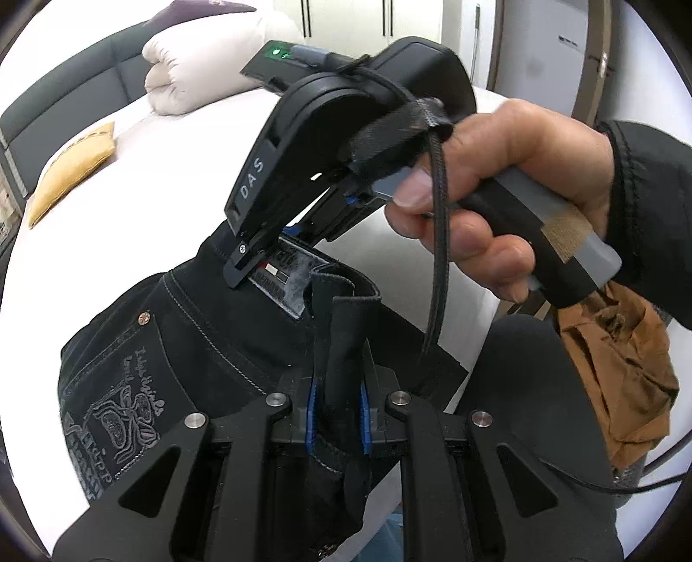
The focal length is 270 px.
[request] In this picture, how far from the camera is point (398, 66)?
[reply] Somewhere near 0.084 metres.
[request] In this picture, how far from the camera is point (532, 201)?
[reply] Somewhere near 0.088 metres.
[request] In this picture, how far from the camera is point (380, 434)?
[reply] Somewhere near 0.065 metres.
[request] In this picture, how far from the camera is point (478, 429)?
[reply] Somewhere near 0.059 metres.
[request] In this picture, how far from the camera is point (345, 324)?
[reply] Somewhere near 0.082 metres.
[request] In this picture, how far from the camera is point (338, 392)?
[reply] Somewhere near 0.085 metres.
